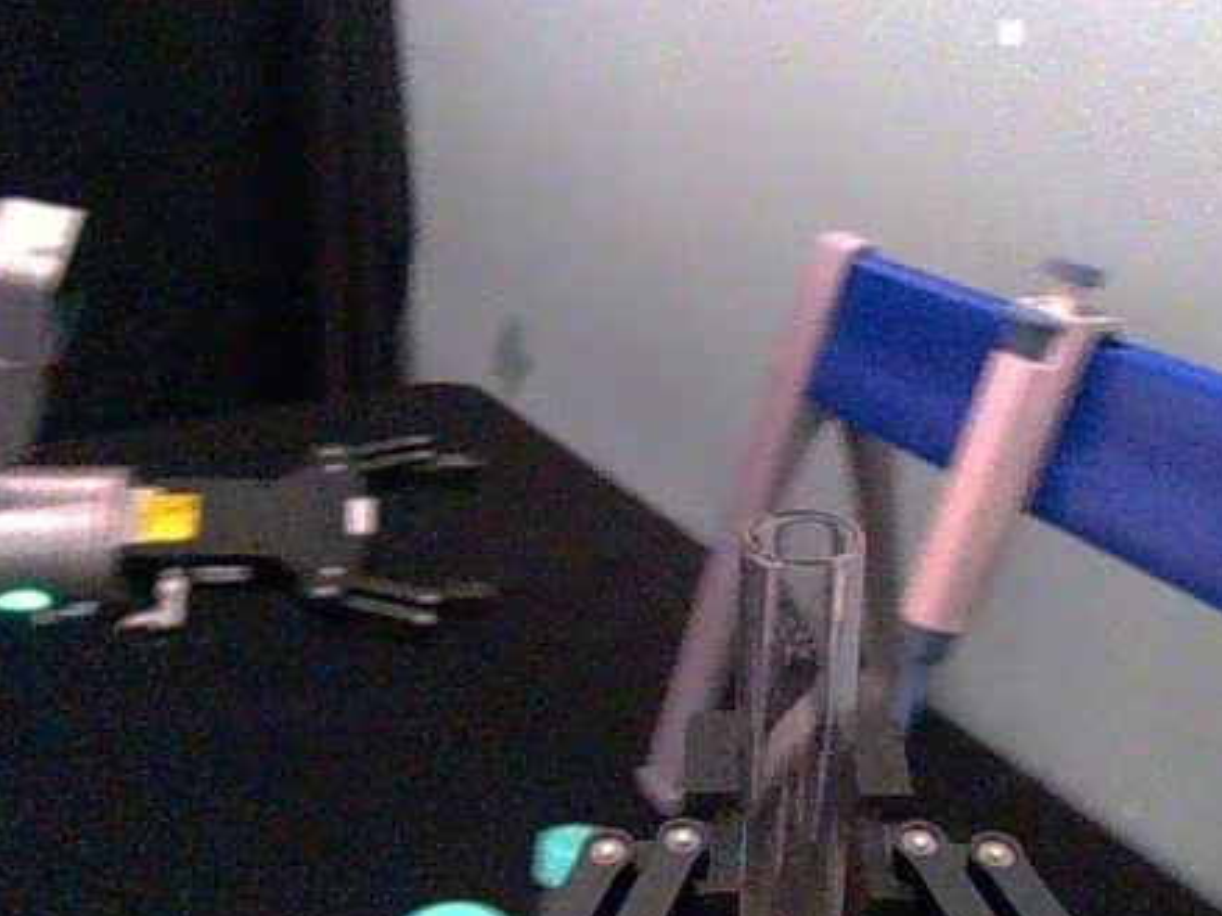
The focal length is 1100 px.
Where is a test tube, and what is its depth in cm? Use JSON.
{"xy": [794, 613], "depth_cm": 13.7}
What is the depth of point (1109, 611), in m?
0.52
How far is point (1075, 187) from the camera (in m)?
0.50
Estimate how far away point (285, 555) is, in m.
0.46
